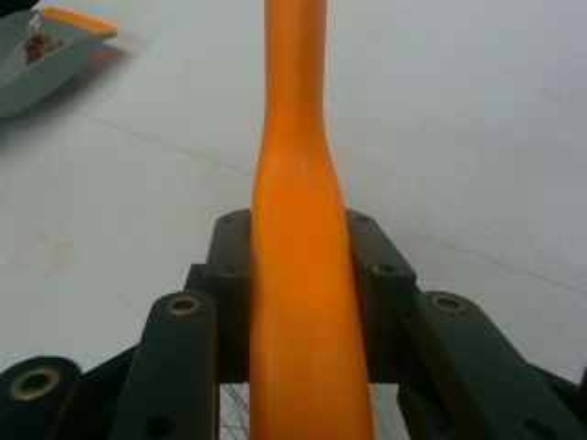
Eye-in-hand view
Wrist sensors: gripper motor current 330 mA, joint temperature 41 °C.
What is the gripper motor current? The gripper motor current is 330 mA.
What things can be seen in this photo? A dark two-fingered gripper, a long orange handle, and a grey scoop-like container with an orange edge and small bits in it are in view.
How far into the scene is the orange handle seen at 299,228, counting from the camera, in cm? Digits only. 9.0
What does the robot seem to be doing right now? Gripping an orange handle, maybe to sweep
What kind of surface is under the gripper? A flat, whitish surface with faint lines
How far does the camera sit from the spot at 72,180, in cm? Digits only. 26.5
